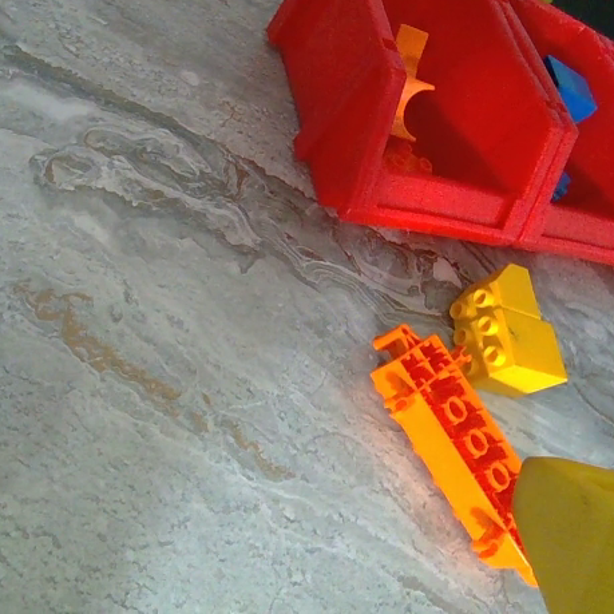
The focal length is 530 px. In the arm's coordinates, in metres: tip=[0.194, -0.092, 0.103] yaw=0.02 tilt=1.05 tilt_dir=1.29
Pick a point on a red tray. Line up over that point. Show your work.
Red tray: at (344, 92)
Spot straight below the gripper: (114, 537)
Offset right in the image ≈ 0.072 m
Offset up in the image ≈ 0.190 m
Image right, in the arm's axes = (cos(yaw), sin(yaw)) = (cos(0.02), sin(0.02)) = (1.000, 0.020)
Image up, in the arm's axes = (-sin(yaw), cos(yaw)) = (-0.020, 1.000)
Move = offset right × image right + offset up × image up = 0.072 × (1.000, 0.020) + 0.190 × (-0.020, 1.000) = (0.068, 0.191) m
Target = tip + move = (0.194, -0.092) + (0.068, 0.191) = (0.262, 0.099) m
Length of the move = √(0.068² + 0.191²) = 0.203 m
Lined up before the move (within 0.02 m)? 0.203 ≥ 0.02, so no
